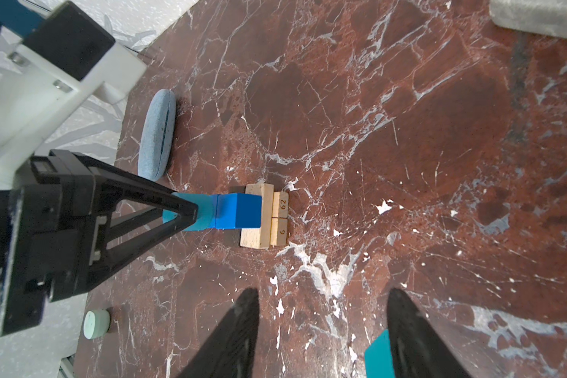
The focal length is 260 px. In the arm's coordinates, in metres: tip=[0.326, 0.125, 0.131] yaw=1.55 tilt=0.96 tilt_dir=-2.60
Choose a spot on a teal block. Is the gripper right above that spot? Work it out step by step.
Teal block: pixel (378, 355)
Spot straight below the gripper: (418, 268)
Offset right in the image ≈ -0.032 m
Offset up in the image ≈ -0.055 m
Image right, in the arm's axes = (cos(yaw), sin(yaw)) = (cos(1.55), sin(1.55)) = (0.021, 1.000)
Image up, in the arm's axes = (-sin(yaw), cos(yaw)) = (-1.000, 0.021)
Move = offset right · image right + offset up · image up = -0.032 · (0.021, 1.000) + (-0.055) · (-1.000, 0.021) = (0.054, -0.033) m
Target = tip + move = (0.326, 0.125) + (0.054, -0.033) = (0.380, 0.092) m
Length of the move = √(0.054² + (-0.033)²) = 0.063 m
Lined up (within 0.02 m)? 0.063 ≥ 0.02, so no
